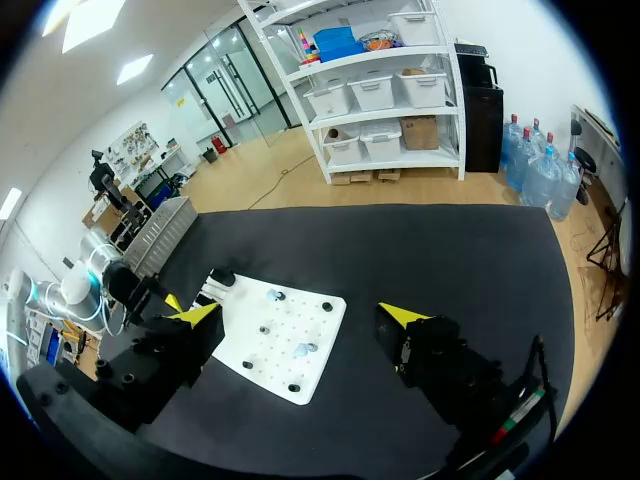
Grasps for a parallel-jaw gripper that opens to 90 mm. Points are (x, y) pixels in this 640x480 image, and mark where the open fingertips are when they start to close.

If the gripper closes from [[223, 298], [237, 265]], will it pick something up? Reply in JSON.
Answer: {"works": true}

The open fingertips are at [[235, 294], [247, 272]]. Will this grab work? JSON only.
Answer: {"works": false, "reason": "misses"}

